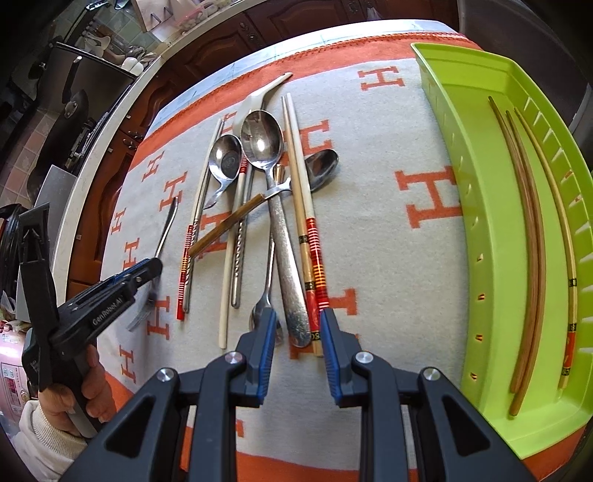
Of the point at (219,275) and the point at (377,390), which sits deeper in the scene? The farther one is the point at (219,275).
How far does the camera sit from the point at (177,118) in mm? It's roughly 315 mm from the lens.
How far is the point at (177,118) located from the point at (194,348) in mm? Straight line: 384 mm.
Find the real distance, not the image one, between the point at (292,347) and the point at (162,130). [mm] Roughly 438 mm in a straight line.
Can you tell me which is farther away, the point at (194,348) or the point at (292,347)? The point at (194,348) is the farther one.
Which would the camera see as farther away: the point at (162,130) or the point at (112,215)? I'd go with the point at (112,215).
